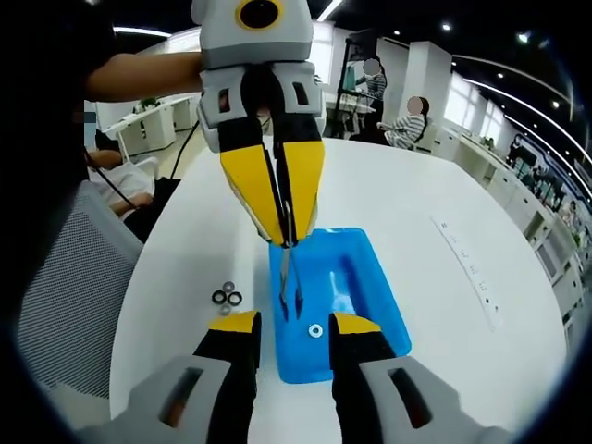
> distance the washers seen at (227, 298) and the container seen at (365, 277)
That's roughly 6.8 inches.
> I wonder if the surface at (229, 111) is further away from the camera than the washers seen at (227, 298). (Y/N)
N
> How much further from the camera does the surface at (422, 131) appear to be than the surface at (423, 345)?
The surface at (422, 131) is farther by 51.8 inches.
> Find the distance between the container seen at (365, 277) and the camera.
8.9 inches.
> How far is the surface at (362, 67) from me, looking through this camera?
I'd say 50.8 inches.
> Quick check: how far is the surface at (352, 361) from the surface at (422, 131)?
83.9 inches
